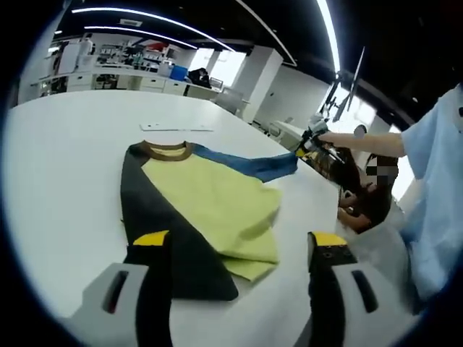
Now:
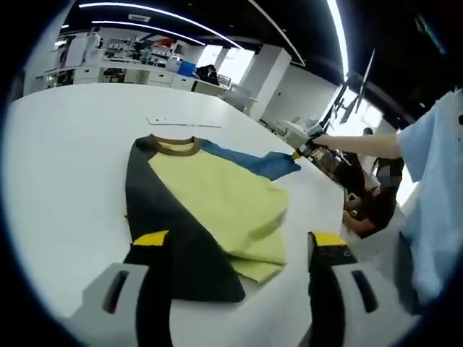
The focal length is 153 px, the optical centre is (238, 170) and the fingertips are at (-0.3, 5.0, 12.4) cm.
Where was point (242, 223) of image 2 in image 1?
[233, 224]
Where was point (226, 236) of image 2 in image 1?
[217, 236]
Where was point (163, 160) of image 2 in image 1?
[156, 166]
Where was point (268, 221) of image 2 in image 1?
[260, 221]
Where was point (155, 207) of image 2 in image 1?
[149, 210]
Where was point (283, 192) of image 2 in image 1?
[275, 192]
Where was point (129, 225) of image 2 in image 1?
[125, 228]
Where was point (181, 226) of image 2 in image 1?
[174, 228]
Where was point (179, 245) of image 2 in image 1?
[176, 245]
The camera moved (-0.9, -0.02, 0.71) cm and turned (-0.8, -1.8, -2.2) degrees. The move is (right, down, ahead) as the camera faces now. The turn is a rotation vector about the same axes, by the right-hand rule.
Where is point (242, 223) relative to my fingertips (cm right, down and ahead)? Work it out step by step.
Match in image 1: (233, 224)
Lens distortion: small
Corrected for the turn = (233, 224) rotated by (0.8, 1.8, 2.2) degrees = (236, 221)
Parallax in x = 236 − 242 = -6 px, too small to triangulate
Depth by eye ≈ 21.5 cm
Right of the camera ≈ 0.6 cm
Down from the camera ≈ 7.9 cm
From the fingertips = (right, down, depth) − fingertips = (0.6, 7.9, 21.5) − (-0.3, 5.0, 12.4) = (0.9, 2.9, 9.1) cm
Would closing now pinch that exact spot? no
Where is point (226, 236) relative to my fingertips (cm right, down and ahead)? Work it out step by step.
Match in image 1: (217, 236)
Lens distortion: small
Corrected for the turn = (217, 236) rotated by (0.8, 1.8, 2.2) degrees = (220, 232)
Parallax in x = 220 − 226 = -6 px, too small to triangulate
Depth by eye ≈ 18.3 cm
Right of the camera ≈ -1.6 cm
Down from the camera ≈ 8.5 cm
From the fingertips = (right, down, depth) − fingertips = (-1.6, 8.5, 18.3) − (-0.3, 5.0, 12.4) = (-1.3, 3.5, 5.9) cm
Would closing now pinch that exact spot? no
